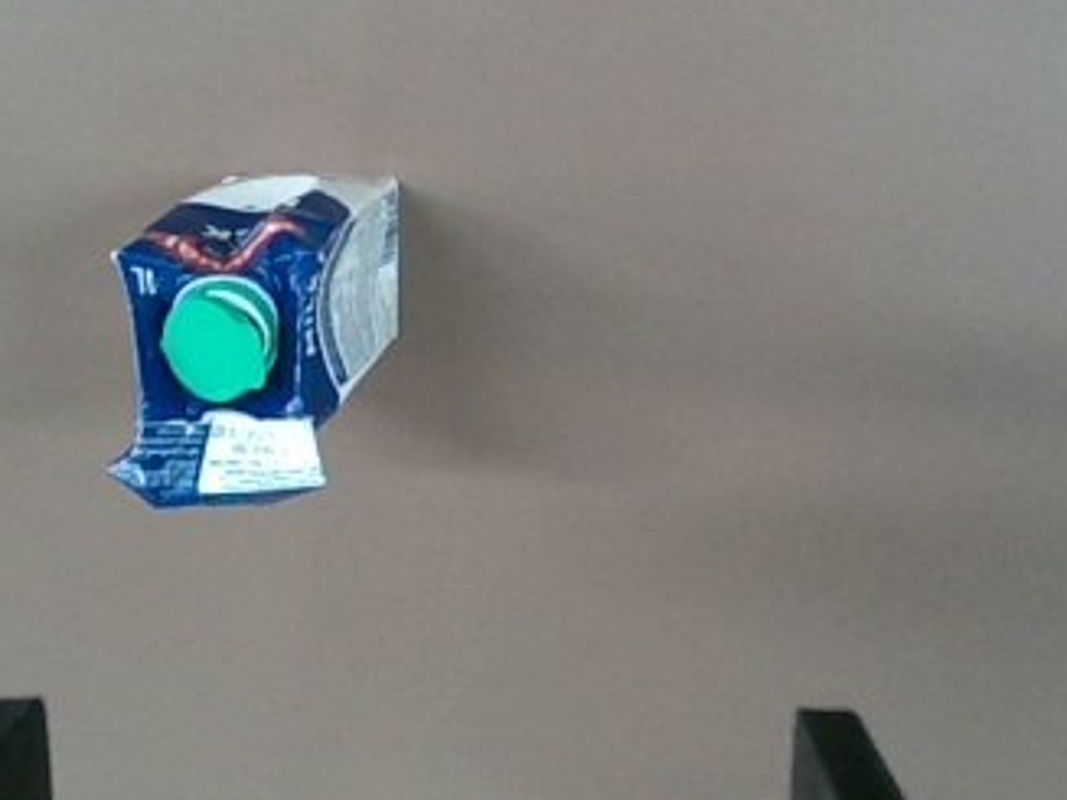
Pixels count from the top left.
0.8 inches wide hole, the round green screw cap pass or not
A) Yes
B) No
B
